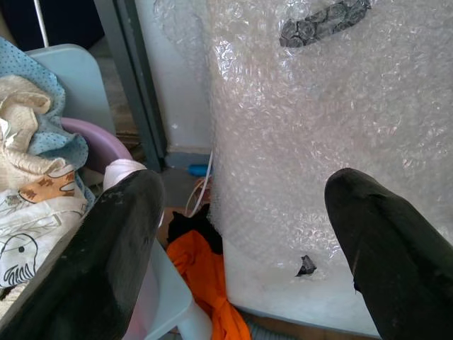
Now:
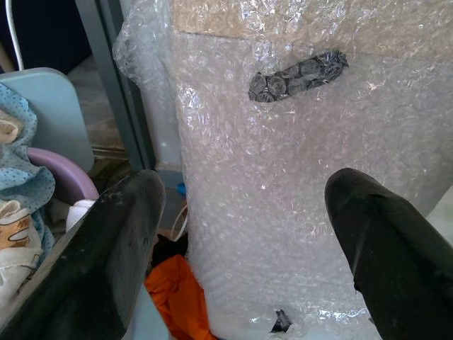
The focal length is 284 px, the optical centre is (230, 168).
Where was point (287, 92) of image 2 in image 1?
[315, 35]
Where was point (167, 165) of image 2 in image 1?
[178, 147]
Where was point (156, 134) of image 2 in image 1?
[167, 116]
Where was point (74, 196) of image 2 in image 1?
[106, 161]
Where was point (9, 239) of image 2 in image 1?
[60, 189]
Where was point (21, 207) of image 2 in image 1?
[66, 164]
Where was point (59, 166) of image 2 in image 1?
[91, 133]
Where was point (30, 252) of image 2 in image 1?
[78, 201]
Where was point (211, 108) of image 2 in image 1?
[244, 57]
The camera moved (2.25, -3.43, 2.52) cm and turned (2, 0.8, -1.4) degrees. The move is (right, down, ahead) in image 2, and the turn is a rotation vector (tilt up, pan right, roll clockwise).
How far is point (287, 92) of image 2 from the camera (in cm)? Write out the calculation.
In image 1: (315, 35)
Lens distortion: small
Without the rotation = (315, 35) rotated by (-2, -0.8, 1.4) degrees = (312, 49)
Shift in y = 49 − 92 = -43 px
Pixels from centre = 49 − 168 = -119 px
Depth = (focal length × move down − pixels from centre × move ahead) / shift = (284 × (-3.43) − (-119) × 2.52) / (-43) = (-974.12 − (-299.88)) / (-43) = -674.24 / (-43) = 15.7 cm
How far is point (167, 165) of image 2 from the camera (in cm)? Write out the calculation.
In image 1: (178, 147)
Lens distortion: small
Without the rotation = (178, 147) rotated by (-2, -0.8, 1.4) degrees = (174, 156)
Shift in y = 156 − 165 = -9 px, too small to triangulate
Estimated depth ≈ 97.2 cm
